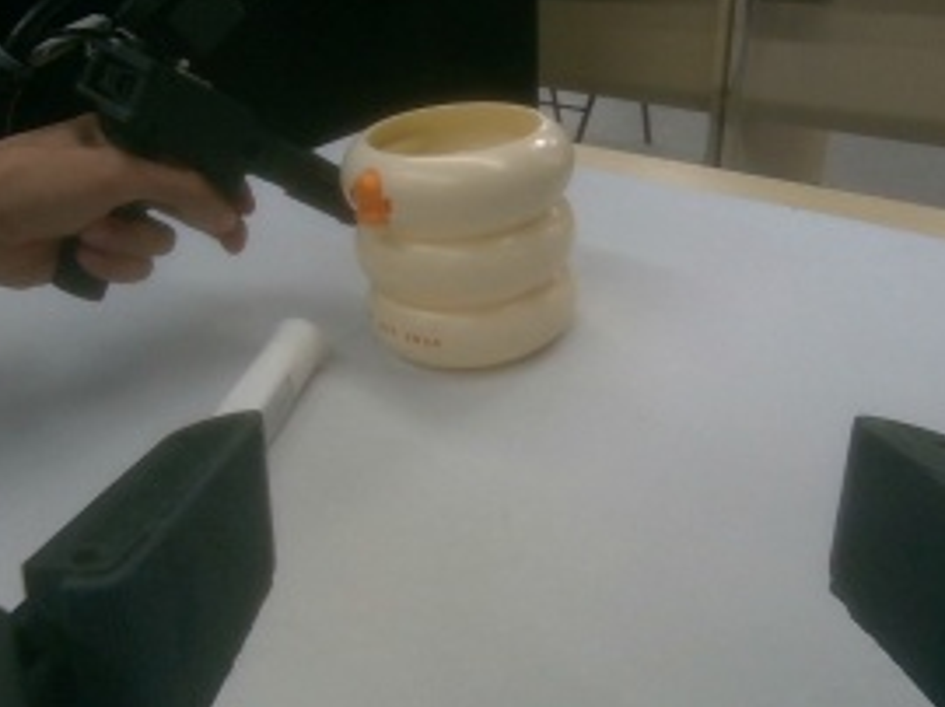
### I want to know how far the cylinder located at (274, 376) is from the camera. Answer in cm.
32.8cm.

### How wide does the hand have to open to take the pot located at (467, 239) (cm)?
9.3cm.

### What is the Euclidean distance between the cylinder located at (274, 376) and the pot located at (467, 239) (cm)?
10.2cm.

